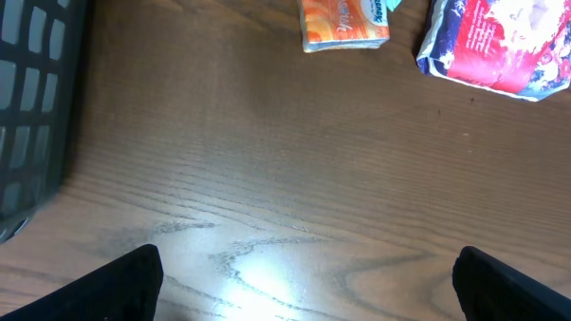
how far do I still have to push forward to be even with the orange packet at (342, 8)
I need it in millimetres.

206 mm

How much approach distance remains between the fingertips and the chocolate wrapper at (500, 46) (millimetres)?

194 mm

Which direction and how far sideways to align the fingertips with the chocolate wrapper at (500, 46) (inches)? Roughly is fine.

right 6 in

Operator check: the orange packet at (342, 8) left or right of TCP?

right

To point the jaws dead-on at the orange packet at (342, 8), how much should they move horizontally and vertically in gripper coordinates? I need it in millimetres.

right 31 mm; up 69 mm

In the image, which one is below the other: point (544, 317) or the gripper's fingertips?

point (544, 317)

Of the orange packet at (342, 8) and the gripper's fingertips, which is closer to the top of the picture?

the orange packet at (342, 8)

